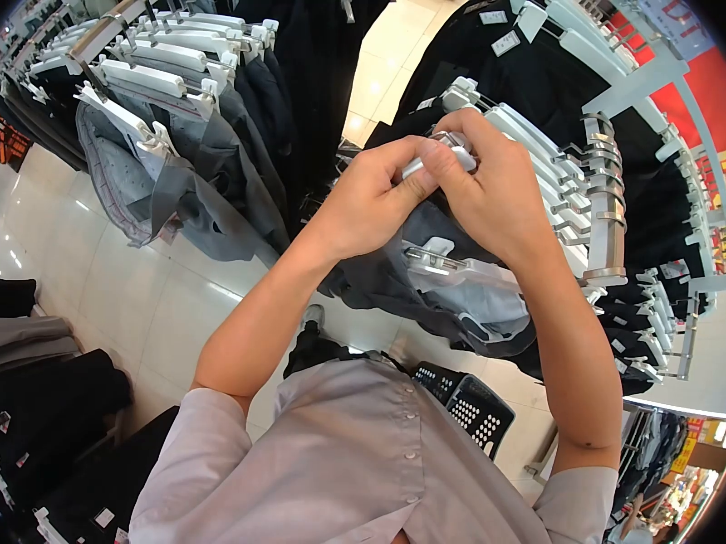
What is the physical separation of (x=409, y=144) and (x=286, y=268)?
0.445ft

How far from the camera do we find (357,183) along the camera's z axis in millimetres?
187

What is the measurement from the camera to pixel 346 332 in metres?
1.50

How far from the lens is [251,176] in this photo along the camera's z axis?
36.0 centimetres

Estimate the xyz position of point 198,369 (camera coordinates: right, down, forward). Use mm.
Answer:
(-173, 104, 245)

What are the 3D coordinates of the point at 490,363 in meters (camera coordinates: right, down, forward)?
(0.772, 0.548, 1.489)

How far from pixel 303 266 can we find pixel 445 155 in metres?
0.13

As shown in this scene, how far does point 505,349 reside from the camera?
15.63 inches

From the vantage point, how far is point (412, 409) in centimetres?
33.0

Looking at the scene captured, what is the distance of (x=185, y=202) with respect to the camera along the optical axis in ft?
1.12

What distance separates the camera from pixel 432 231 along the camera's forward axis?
0.23 metres

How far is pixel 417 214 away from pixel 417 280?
0.21 meters

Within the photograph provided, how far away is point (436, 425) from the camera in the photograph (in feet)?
0.97

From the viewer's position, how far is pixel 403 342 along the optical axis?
1.41 metres

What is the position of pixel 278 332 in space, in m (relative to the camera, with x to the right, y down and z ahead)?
(-0.076, 0.055, 0.239)
